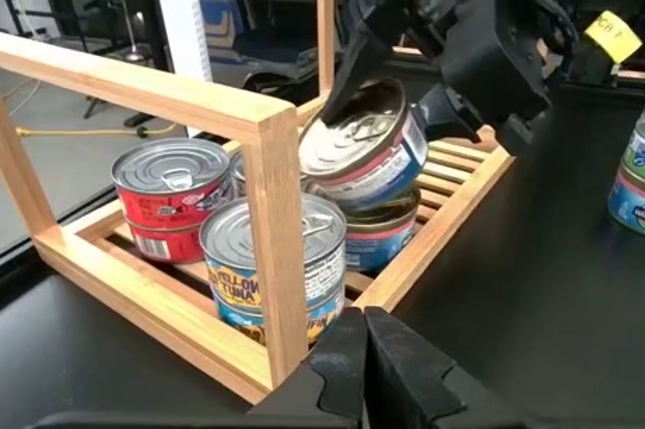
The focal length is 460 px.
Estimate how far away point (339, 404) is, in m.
0.07
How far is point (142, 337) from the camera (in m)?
0.29
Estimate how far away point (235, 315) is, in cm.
26.0
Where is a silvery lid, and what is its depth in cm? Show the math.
Position in the image: (174, 165)
Edge pixels: (114, 165), (227, 165)
Size in pixels = 227 - 114 = 113 px
Physical size ≈ 8.2 cm
Depth = focal length * physical size / size in pixels = 460 * 8.2 / 113 = 33.4 cm
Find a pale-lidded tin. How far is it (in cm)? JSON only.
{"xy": [225, 232], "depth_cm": 25.9}
